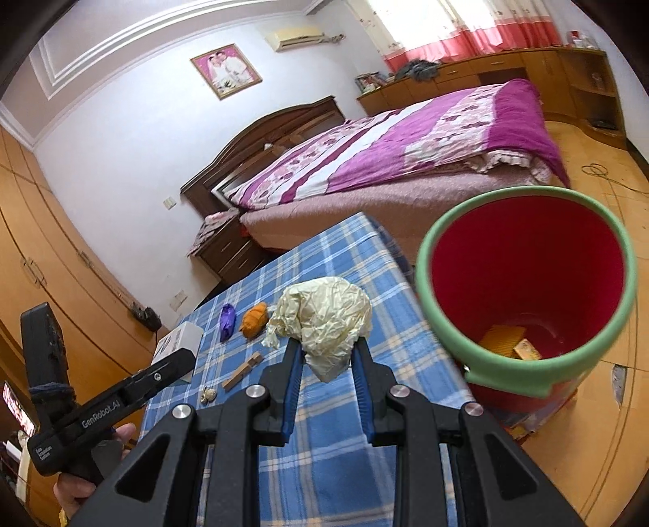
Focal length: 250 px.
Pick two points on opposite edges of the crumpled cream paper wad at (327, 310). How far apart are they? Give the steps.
Real size ≈ 4.2 cm
Opposite edges: (303, 350), (346, 280)
Apparent size = √((346 − 303)² + (350 − 280)²) = 82 px
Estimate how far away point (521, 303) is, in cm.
32.2
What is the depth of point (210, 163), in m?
1.849
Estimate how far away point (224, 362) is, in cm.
36.2
